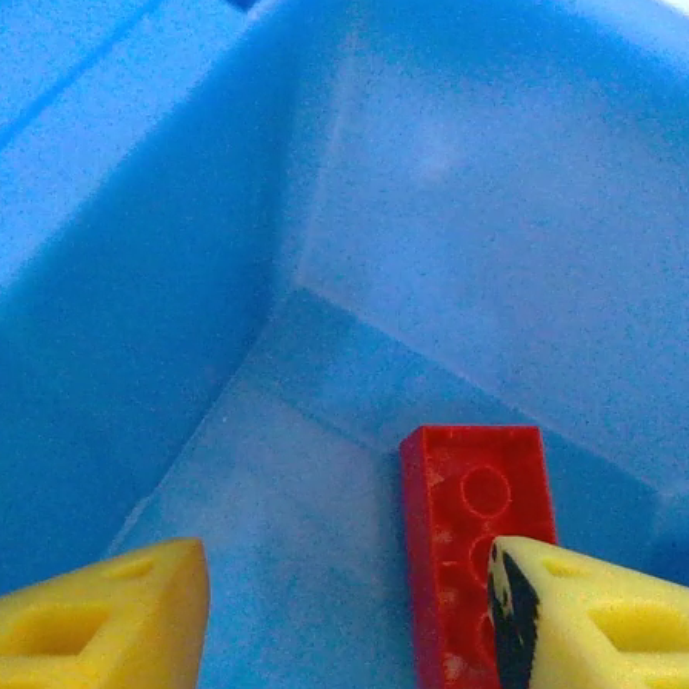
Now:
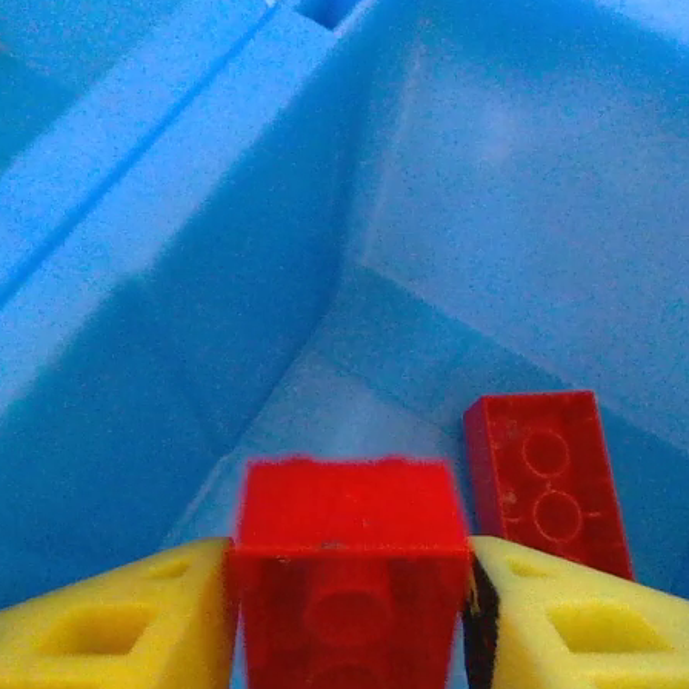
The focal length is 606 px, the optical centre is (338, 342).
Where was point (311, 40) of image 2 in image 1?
[220, 21]
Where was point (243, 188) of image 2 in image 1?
[136, 193]
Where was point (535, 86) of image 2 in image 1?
[479, 90]
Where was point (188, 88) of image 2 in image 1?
[65, 70]
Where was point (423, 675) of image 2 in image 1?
out of view
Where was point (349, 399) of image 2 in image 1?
[284, 427]
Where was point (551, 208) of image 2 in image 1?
[497, 223]
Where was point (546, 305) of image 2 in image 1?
[493, 326]
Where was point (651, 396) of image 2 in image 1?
[601, 421]
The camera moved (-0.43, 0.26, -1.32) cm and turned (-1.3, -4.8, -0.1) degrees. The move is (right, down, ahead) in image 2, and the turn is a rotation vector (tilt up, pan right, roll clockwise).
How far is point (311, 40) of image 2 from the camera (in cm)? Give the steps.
Same point in image 1: (220, 21)
Lens distortion: small
Corrected for the turn = (220, 21) rotated by (1.3, 4.8, 0.1) degrees = (271, 7)
Parallax in x = 271 - 311 = -40 px
Pixels from centre = 271 - 338 = -67 px
Depth = (focal length * move right - pixels from centre * move ahead) / parallax = (606 * (-0.43) - (-67) * (-1.32)) / (-40) = (-260.58 - 88.44) / (-40) = -349.02 / (-40) = 8.7 cm
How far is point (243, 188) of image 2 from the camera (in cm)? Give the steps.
Same point in image 1: (136, 193)
Lens distortion: small
Corrected for the turn = (136, 193) rotated by (1.3, 4.8, 0.1) degrees = (190, 182)
Parallax in x = 190 - 243 = -53 px
Pixels from centre = 190 - 338 = -148 px
Depth = (focal length * move right - pixels from centre * move ahead) / parallax = (606 * (-0.43) - (-148) * (-1.32)) / (-53) = (-260.58 - 195.36) / (-53) = -455.94 / (-53) = 8.6 cm
